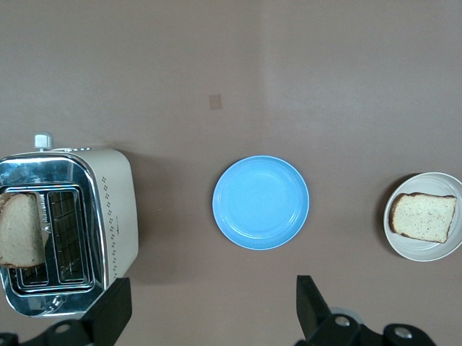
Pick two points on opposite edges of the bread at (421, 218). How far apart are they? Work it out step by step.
Physical span ≈ 10.0 cm
Edges: (419, 239), (425, 194)
Span in pixels = sqrt((425 - 419)^2 + (239 - 194)^2) = 45 px
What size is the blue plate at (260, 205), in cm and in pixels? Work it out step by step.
Physical span ≈ 19.8 cm
Edges: (212, 202), (308, 202)
Span in pixels = 308 - 212 = 96 px
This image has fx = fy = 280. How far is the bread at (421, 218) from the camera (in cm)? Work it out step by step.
Depth = focal length * physical span / span in pixels = 280 * 10.0 / 45 = 62.2 cm
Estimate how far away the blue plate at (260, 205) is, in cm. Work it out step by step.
Depth = focal length * physical span / span in pixels = 280 * 19.8 / 96 = 57.8 cm
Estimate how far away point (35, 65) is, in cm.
53.7
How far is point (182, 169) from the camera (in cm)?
57.9
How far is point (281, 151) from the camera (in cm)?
58.3
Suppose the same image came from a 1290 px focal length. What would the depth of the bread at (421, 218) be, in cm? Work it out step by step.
Depth = focal length * physical span / span in pixels = 1290 * 10.0 / 45 = 286.7 cm
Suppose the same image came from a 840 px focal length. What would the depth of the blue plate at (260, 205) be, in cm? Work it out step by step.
Depth = focal length * physical span / span in pixels = 840 * 19.8 / 96 = 173.2 cm
